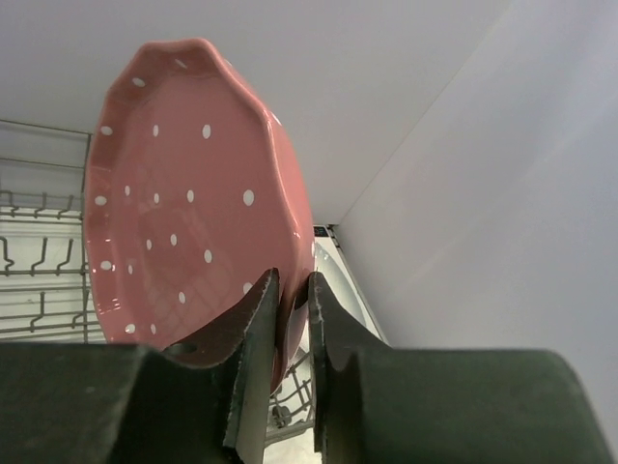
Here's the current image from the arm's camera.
- Estimate depth: pixel (555, 220).
a: 0.567 m
b: 0.275 m
- a: 0.567 m
- Pixel (385, 286): less than 1 m from camera?
a: No
b: Yes
- b: Yes
- From where the camera sits, does pixel (300, 147) lie nearer than pixel (504, 152)?
a: Yes
b: No
- b: No
- Please report the distance between the lens and pixel (41, 377).
a: 0.170 m
b: 0.032 m
c: 0.056 m
d: 0.098 m
- b: 0.032 m
- How distant is pixel (555, 220) from pixel (460, 65)?
a: 0.335 m
b: 0.194 m
- a: 0.335 m
- Depth estimate for pixel (383, 129), please.
a: 0.761 m
b: 0.490 m
- a: 0.761 m
- Kindly provide the distance between pixel (383, 129) and pixel (504, 152).
a: 0.125 m
b: 0.234 m
c: 0.435 m
- b: 0.234 m
